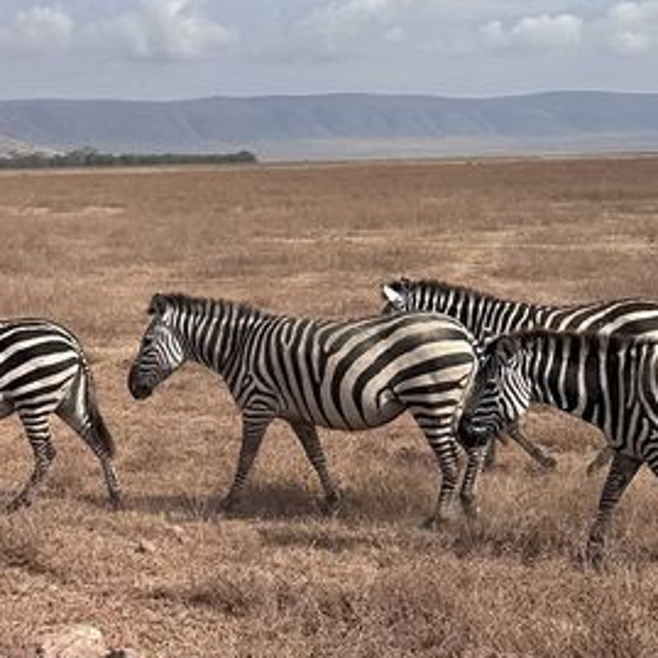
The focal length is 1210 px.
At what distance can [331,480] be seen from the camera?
980cm

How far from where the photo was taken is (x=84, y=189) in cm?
7175

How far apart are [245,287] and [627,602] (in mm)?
17669

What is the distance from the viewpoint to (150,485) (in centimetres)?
1037

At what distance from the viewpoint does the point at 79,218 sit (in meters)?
43.1

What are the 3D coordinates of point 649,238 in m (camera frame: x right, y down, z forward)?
(8.56, -2.41, 34.25)

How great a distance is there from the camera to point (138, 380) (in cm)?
1019

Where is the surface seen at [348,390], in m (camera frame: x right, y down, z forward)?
(0.14, 0.47, 9.32)

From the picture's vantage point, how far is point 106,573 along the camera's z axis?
7465 mm

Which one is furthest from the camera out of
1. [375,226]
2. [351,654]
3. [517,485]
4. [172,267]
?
[375,226]

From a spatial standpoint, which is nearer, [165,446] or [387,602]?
[387,602]

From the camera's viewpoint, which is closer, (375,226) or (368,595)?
(368,595)

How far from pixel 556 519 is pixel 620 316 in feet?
11.8

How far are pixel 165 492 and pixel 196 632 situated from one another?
3.66 metres

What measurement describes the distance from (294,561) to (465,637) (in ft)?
6.21

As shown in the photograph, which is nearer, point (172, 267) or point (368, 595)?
point (368, 595)

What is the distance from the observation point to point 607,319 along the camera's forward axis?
11940 mm

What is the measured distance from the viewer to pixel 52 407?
31.0 feet

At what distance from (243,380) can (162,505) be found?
3.96ft

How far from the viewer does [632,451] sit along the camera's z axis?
8253mm

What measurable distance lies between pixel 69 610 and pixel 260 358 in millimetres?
3342

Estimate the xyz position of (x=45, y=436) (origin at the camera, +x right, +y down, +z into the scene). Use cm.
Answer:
(-226, 86, 942)

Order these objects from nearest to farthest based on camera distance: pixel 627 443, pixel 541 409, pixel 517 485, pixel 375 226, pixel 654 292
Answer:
pixel 627 443, pixel 517 485, pixel 541 409, pixel 654 292, pixel 375 226
